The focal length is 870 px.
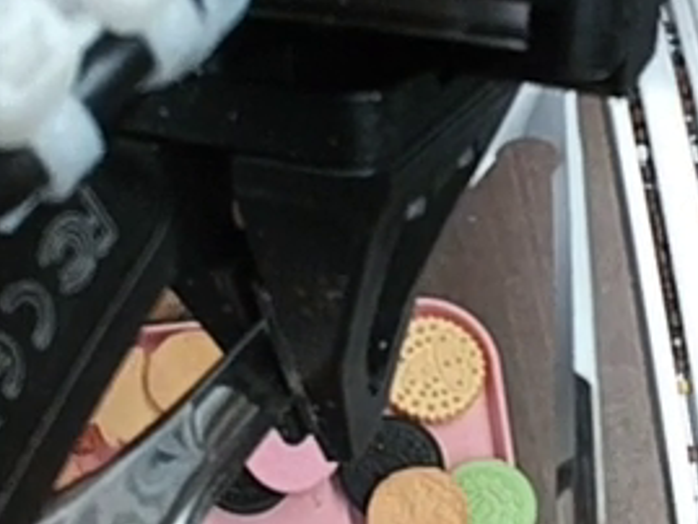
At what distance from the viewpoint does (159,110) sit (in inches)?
4.32

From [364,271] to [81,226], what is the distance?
0.054 metres

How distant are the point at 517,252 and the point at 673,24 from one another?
16.2 centimetres

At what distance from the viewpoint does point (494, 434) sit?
0.378 metres

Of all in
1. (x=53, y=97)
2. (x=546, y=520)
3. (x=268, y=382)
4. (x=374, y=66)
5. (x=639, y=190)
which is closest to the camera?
(x=53, y=97)

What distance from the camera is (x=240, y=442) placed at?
13.7 centimetres

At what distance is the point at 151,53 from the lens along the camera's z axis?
58 millimetres

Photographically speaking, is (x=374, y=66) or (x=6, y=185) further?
(x=374, y=66)

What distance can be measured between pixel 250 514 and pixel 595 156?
0.239 metres

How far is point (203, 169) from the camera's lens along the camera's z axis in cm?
12.1

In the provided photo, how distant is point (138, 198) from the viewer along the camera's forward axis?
0.074 meters

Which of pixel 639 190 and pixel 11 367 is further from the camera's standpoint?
pixel 639 190

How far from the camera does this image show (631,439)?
37.8 centimetres

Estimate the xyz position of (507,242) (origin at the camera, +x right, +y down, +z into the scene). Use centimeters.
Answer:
(7.5, -0.9, 41.1)

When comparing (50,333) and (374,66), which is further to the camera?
(374,66)

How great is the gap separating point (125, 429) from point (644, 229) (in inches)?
10.31

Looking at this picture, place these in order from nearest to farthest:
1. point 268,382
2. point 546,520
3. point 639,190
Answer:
point 268,382
point 546,520
point 639,190

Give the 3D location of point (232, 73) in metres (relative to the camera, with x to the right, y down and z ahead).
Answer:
(-0.015, -0.023, 0.105)

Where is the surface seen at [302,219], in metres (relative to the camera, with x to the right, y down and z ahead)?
(-0.006, -0.005, 0.111)

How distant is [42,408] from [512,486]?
1.031 ft

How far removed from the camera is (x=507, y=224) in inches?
16.30

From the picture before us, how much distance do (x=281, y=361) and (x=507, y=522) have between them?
24.3 cm

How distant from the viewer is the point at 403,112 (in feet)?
0.333
